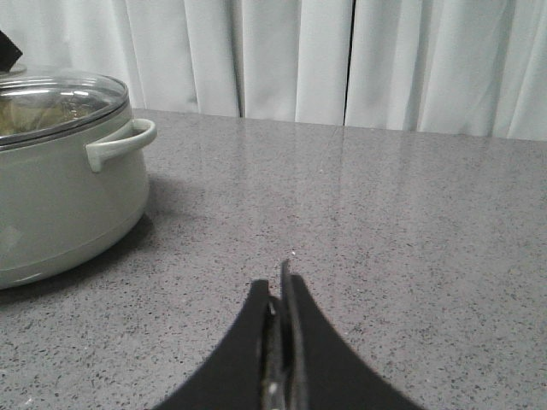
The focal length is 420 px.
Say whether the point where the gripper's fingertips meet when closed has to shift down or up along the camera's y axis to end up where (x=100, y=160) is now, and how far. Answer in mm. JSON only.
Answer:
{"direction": "up", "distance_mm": 61}

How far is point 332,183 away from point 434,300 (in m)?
0.231

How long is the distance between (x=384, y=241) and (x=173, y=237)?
8.65 inches

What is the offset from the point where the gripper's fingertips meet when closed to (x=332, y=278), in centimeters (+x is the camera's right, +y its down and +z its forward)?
(5.4, 4.4, 26.7)

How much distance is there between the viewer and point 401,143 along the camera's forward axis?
682mm

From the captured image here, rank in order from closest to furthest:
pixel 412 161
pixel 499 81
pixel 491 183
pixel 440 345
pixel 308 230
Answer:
1. pixel 440 345
2. pixel 308 230
3. pixel 491 183
4. pixel 412 161
5. pixel 499 81

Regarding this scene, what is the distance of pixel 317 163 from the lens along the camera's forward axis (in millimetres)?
613

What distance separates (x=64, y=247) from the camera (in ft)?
1.175

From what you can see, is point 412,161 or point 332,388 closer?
point 332,388

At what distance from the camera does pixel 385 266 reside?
1.303 ft

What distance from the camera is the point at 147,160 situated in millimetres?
626

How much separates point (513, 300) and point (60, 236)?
383mm

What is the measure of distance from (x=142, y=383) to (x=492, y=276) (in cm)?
30.9

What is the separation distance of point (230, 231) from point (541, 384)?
11.66 inches

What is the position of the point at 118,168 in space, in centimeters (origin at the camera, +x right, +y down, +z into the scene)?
(-13.7, -2.4, 37.9)

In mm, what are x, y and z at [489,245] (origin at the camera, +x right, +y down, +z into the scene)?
(220, 51, 427)

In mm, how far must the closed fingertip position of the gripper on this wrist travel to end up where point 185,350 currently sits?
221

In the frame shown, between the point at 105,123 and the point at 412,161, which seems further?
the point at 412,161

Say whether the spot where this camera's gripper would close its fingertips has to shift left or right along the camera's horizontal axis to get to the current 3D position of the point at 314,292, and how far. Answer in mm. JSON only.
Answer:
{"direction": "right", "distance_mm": 35}

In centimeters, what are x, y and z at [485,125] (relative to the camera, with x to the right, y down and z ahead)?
(35.3, -11.4, 69.6)

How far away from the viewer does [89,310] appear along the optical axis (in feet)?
1.143

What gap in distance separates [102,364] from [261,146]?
43.5 centimetres

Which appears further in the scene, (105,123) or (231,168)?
(231,168)

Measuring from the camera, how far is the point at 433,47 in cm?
66.8

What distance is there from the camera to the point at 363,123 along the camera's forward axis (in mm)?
751

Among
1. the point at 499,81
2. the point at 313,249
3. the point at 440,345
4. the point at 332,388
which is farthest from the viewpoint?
the point at 499,81

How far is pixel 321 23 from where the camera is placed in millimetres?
689
